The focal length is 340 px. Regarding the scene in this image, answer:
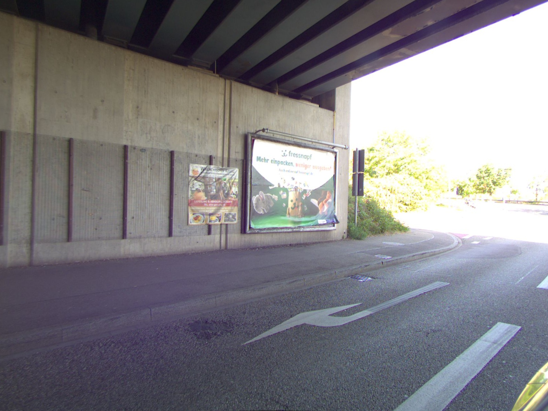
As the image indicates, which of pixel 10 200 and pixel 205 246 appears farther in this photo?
pixel 205 246

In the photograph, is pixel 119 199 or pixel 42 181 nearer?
pixel 42 181

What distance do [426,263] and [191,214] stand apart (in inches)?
244

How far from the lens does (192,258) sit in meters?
7.75

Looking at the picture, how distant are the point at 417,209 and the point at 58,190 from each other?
4932 cm

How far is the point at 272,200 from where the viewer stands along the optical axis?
10.1 meters

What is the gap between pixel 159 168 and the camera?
8030mm

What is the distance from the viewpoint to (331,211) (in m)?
11.7

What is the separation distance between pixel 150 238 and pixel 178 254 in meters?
0.77

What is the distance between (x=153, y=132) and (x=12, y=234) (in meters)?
3.35

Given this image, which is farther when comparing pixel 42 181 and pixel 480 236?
pixel 480 236

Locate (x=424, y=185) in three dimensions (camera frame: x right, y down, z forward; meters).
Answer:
(22.33, -2.90, 50.32)

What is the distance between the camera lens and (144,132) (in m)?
7.75

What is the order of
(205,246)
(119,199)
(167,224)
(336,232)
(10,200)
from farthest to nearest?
(336,232) → (205,246) → (167,224) → (119,199) → (10,200)

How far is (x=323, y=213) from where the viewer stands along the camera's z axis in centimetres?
1149

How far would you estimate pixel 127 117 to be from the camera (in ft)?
24.7

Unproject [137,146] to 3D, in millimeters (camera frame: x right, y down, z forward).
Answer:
(-3077, -1277, 7662)

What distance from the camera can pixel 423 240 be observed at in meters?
12.7

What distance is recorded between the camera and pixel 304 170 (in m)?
10.9

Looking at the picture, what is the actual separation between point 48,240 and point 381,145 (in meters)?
59.7

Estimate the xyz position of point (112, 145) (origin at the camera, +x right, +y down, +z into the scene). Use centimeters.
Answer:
(-348, -125, 734)

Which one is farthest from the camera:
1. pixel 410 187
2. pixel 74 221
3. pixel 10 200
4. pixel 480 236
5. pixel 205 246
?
pixel 410 187

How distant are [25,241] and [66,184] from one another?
125 cm
